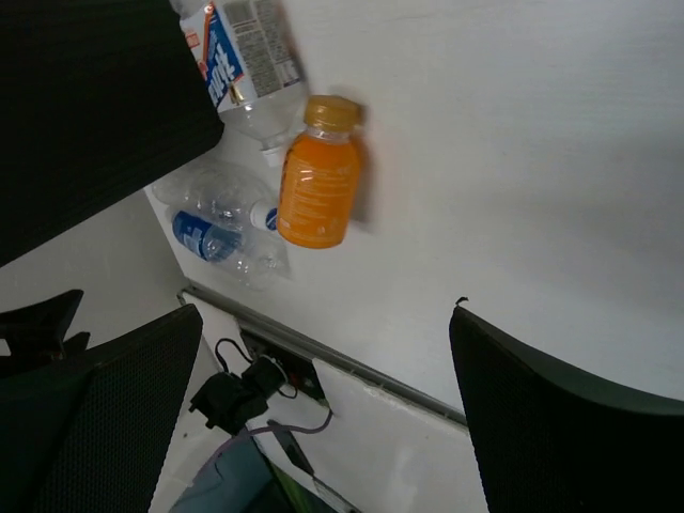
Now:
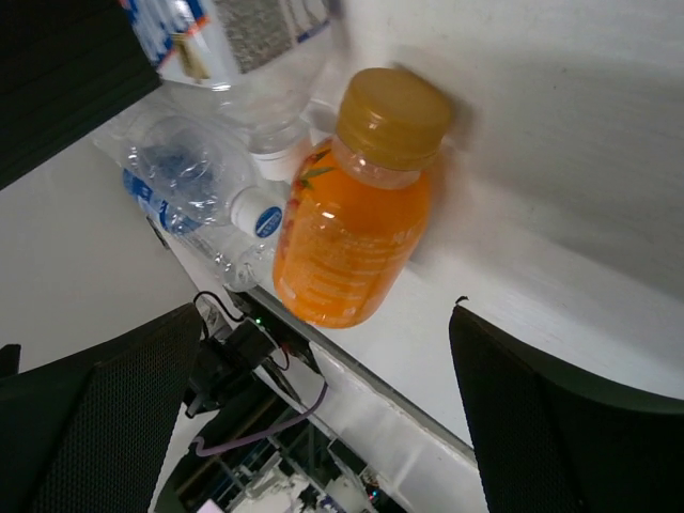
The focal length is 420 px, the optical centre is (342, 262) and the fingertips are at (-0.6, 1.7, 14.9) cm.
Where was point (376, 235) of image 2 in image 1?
[328, 168]
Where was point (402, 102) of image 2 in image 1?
[333, 101]
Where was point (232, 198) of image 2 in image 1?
[251, 204]
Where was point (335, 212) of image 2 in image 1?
[306, 158]
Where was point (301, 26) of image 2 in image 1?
[285, 80]
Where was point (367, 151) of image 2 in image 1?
[320, 125]
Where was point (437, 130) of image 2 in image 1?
[351, 112]
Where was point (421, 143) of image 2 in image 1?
[344, 117]
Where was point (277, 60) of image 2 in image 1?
[274, 93]
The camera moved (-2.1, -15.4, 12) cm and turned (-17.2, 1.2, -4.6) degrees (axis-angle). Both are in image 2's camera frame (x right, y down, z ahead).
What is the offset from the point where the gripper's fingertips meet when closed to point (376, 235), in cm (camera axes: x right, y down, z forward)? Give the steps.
Same point in image 1: (328, 168)
Lens distortion: small
Without the rotation = (328, 168) rotated by (17.2, -1.2, 4.6) degrees = (331, 20)
Disparity in y = 20 − 235 = -215 px
Pixels from centre = 20 − 262 = -242 px
Depth = (focal length × move down − pixels from centre × move ahead) / disparity = (420 × (-15.4) − (-242) × 12) / (-215) = (-6468 − (-2904)) / (-215) = -3564 / (-215) = 16.6 cm
Right of the camera = (x − centre x) × depth / focal length = (376 − 342) × 16.6 / 420 = 1.3 cm
Down from the camera = (y − centre y) × depth / focal length = (235 − 262) × 16.6 / 420 = -1.1 cm
Offset = (right, down, depth) − fingertips = (1.3, -1.1, 16.6) − (-0.6, 1.7, 14.9) = (1.9, -2.8, 1.7) cm
Between the fingers? no
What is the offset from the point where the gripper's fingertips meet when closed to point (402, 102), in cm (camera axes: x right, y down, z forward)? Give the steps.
Same point in image 1: (333, 101)
Lens distortion: small
Without the rotation = (333, 101) rotated by (17.2, -1.2, 4.6) degrees = (343, -69)
Disparity in y = -69 − 102 = -171 px
Pixels from centre = -69 − 262 = -331 px
Depth = (focal length × move down − pixels from centre × move ahead) / disparity = (420 × (-15.4) − (-331) × 12) / (-171) = (-6468 − (-3972)) / (-171) = -2496 / (-171) = 14.6 cm
Right of the camera = (x − centre x) × depth / focal length = (402 − 342) × 14.6 / 420 = 2.1 cm
Down from the camera = (y − centre y) × depth / focal length = (102 − 262) × 14.6 / 420 = -5.6 cm
Offset = (right, down, depth) − fingertips = (2.1, -5.6, 14.6) − (-0.6, 1.7, 14.9) = (2.7, -7.3, -0.3) cm
Between the fingers? no
